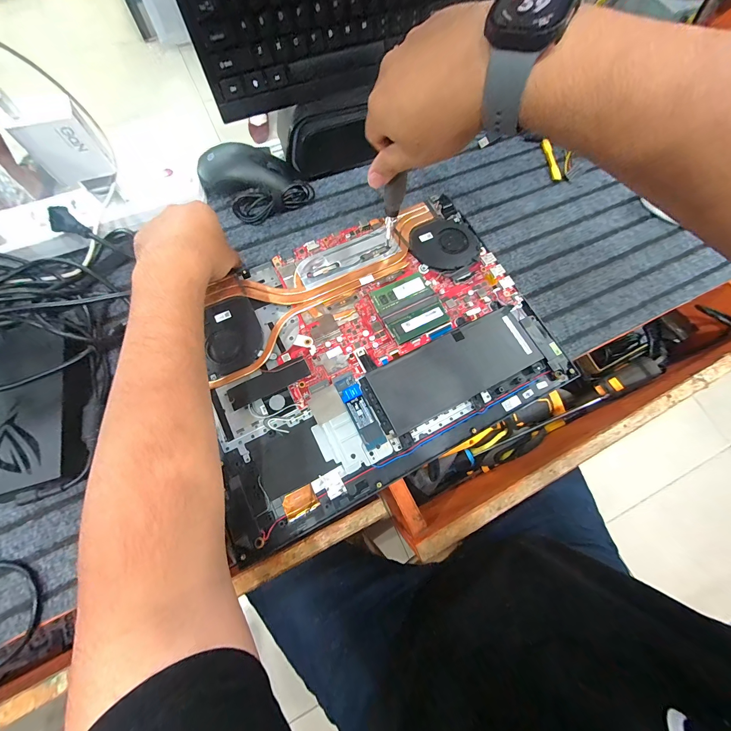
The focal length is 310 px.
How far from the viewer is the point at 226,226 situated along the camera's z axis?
411 millimetres

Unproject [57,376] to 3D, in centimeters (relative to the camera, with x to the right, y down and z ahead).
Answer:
(-29.9, 1.0, 30.6)

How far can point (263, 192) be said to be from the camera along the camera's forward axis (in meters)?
0.395

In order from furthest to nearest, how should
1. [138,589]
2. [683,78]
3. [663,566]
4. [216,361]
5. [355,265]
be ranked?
[663,566] > [355,265] > [216,361] > [138,589] > [683,78]

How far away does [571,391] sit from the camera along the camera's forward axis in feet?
1.712

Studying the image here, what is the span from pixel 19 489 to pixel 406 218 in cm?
47.4

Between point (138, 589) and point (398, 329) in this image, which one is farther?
point (398, 329)

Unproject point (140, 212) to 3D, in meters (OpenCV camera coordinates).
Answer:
(-0.273, -0.185, 0.381)

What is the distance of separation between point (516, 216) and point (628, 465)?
4.209 feet

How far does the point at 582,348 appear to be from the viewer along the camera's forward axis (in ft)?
1.242

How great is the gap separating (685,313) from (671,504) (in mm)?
1076

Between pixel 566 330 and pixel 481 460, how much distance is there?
8.14 inches

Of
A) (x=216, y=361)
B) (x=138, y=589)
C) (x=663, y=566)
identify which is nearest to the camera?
(x=138, y=589)

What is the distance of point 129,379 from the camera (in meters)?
0.212

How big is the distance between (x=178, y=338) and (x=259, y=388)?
4.40 inches

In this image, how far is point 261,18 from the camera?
11.72 inches

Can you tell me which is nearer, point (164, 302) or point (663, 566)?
point (164, 302)

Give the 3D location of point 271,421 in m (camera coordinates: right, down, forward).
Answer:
(-0.096, 0.057, 0.320)

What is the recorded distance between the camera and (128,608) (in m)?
0.162

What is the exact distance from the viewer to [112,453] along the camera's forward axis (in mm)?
191

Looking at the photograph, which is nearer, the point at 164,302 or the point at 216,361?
the point at 164,302

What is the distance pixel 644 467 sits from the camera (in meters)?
1.212

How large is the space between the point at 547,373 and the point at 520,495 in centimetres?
13.7
